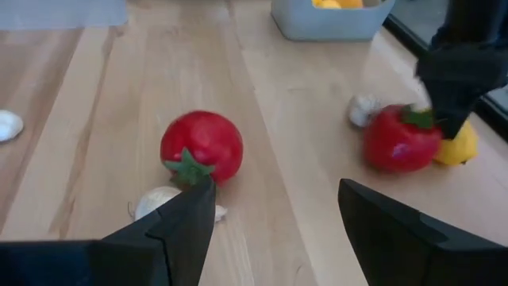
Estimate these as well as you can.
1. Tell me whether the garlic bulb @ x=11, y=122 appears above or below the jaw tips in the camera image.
Above
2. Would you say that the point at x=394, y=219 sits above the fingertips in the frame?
No
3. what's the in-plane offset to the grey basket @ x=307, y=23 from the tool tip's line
7.1 cm to the right, 9.3 cm up
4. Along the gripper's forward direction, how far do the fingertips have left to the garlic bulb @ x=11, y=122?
14.3 cm
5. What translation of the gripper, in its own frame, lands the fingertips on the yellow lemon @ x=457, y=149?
19.8 cm to the right, 4.2 cm down, 15.0 cm forward
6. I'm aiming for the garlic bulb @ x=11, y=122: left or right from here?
Left
